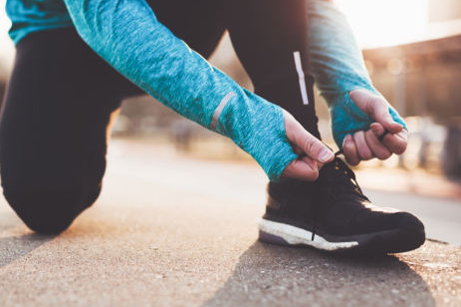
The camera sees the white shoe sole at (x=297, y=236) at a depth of 82 cm.
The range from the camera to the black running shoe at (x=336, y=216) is 77 cm.
